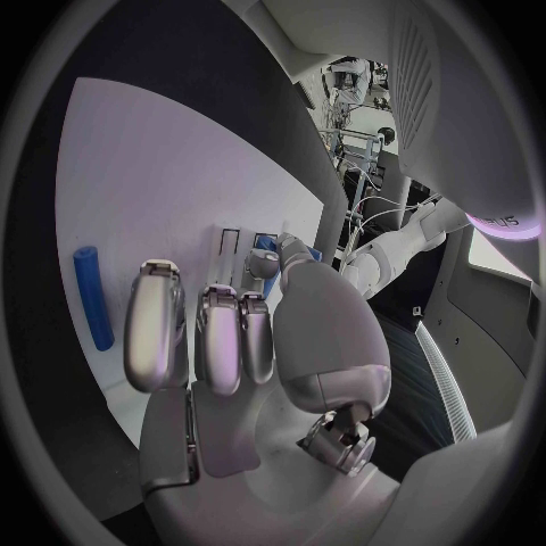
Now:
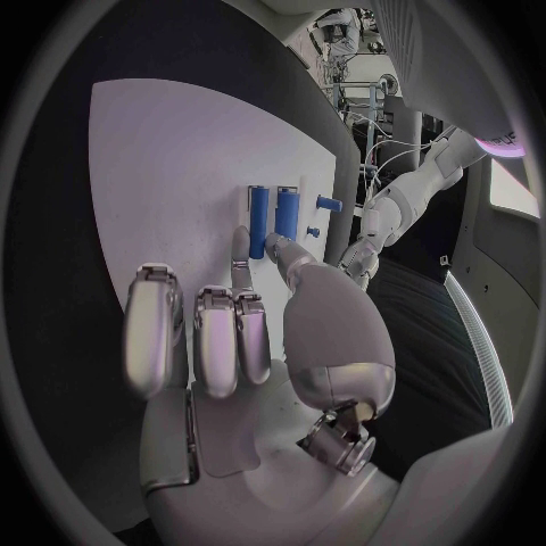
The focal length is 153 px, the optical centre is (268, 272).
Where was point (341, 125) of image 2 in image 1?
[334, 174]
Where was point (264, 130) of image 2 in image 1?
[253, 168]
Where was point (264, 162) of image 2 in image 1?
[246, 203]
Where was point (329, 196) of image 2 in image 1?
[310, 244]
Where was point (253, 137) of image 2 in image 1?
[239, 174]
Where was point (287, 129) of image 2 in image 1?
[278, 171]
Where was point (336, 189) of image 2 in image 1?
[318, 238]
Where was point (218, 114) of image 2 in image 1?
[205, 142]
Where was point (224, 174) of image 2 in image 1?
[200, 210]
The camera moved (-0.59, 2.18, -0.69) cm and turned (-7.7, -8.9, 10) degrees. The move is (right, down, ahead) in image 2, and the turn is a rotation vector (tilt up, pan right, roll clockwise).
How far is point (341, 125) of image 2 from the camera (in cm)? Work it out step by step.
In image 1: (334, 174)
Lens distortion: too large to triangulate
Depth by eye ≈ 29.6 cm
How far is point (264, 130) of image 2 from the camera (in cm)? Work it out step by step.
In image 1: (253, 168)
Lens distortion: too large to triangulate
Depth by eye ≈ 13.5 cm
